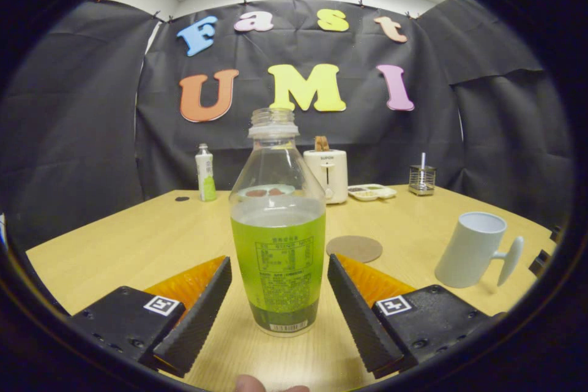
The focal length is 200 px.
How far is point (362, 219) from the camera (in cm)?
40.4
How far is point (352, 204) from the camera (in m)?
0.512
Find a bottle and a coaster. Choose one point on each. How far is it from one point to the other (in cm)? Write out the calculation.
Bottle: at (276, 198), depth ≈ 11.7 cm
Coaster: at (358, 247), depth ≈ 28.9 cm
Offset across the image ≈ 18.1 cm
Depth offset = 28.9 − 11.7 = 17.2 cm
Distance = √(offset across the image² + depth offset²) = √(18.1² + 17.2²) = 25.0 cm
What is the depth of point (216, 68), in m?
0.814
